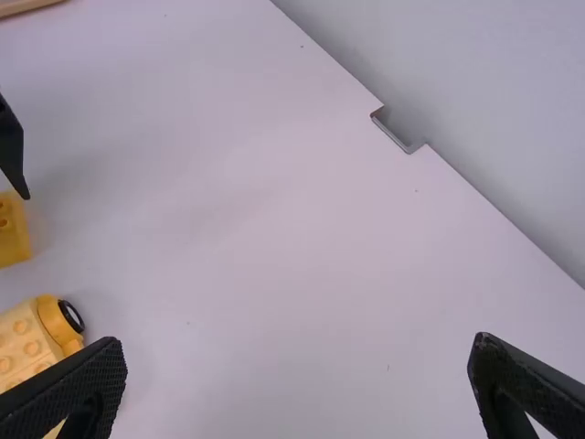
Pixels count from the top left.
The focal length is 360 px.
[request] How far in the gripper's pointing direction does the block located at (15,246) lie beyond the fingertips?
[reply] 16.2 cm
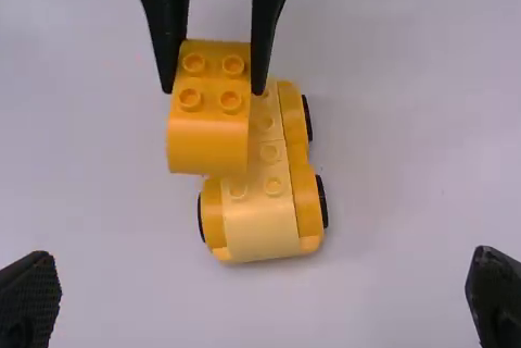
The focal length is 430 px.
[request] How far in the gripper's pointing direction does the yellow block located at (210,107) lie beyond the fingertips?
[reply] 8.1 cm
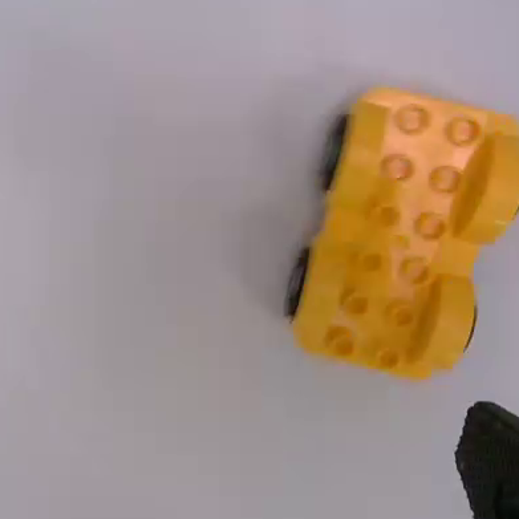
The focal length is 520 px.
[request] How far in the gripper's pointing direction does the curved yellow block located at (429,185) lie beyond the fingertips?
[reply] 8.3 cm
